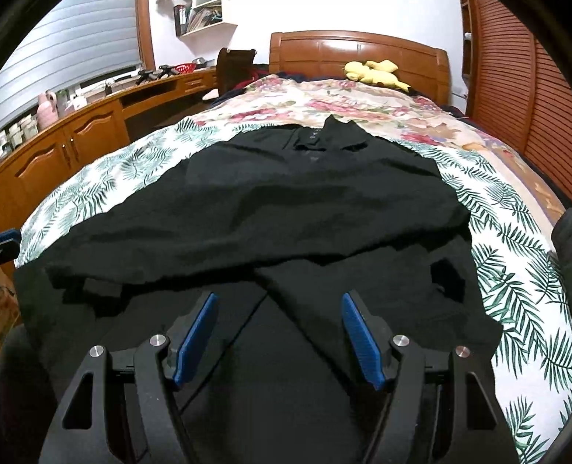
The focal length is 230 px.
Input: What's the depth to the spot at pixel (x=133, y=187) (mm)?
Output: 327
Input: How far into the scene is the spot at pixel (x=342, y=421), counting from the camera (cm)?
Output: 8.5
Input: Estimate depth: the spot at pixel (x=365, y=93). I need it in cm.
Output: 106.4
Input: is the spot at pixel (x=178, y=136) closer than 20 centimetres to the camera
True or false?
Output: false
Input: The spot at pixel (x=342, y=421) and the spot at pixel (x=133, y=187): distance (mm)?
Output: 421
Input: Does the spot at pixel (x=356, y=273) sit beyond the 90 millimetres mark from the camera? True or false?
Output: true
